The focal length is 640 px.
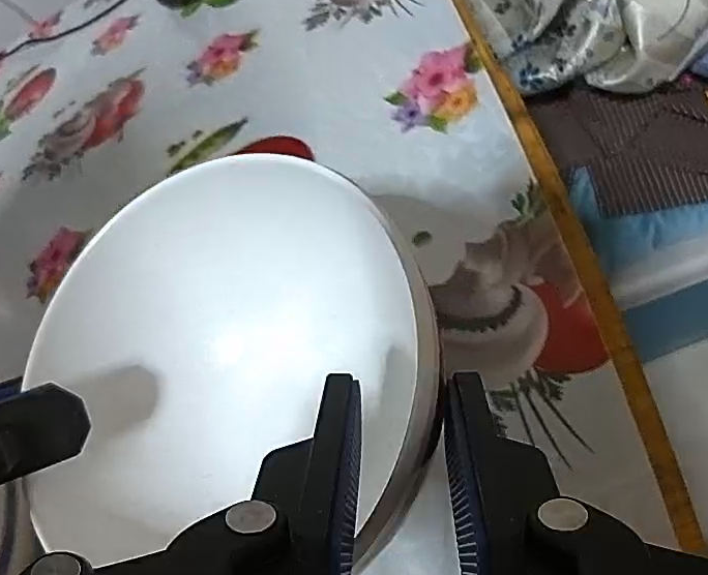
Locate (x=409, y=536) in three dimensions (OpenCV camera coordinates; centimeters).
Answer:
(1.7, 8.2, 19.7)

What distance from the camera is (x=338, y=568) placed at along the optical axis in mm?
76

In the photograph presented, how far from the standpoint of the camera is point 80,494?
0.147 meters

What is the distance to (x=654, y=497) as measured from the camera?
163 mm

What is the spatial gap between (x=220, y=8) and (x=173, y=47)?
0.046 meters

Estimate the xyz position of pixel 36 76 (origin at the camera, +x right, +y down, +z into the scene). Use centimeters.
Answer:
(-31.1, -19.7, 53.8)

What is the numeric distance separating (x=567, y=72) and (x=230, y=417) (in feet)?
1.461

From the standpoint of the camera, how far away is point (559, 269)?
8.34 inches

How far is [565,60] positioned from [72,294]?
1.529ft

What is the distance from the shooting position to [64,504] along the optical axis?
0.142 meters

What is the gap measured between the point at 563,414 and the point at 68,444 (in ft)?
0.475

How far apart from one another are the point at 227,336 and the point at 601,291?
125mm

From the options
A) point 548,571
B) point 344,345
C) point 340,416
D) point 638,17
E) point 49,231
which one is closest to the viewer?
point 548,571

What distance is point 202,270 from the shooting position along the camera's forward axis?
0.166 m

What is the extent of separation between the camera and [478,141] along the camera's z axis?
0.853 ft

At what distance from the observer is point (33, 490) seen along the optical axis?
140 millimetres

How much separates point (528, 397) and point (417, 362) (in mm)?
102

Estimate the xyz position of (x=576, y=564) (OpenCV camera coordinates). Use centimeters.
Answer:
(2.7, 3.5, 7.0)

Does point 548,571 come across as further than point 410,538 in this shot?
No

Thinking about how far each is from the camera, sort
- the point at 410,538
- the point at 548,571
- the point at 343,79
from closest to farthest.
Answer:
1. the point at 548,571
2. the point at 410,538
3. the point at 343,79

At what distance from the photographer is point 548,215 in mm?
221

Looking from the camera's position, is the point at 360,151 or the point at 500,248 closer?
the point at 500,248

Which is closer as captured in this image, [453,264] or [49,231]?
[453,264]
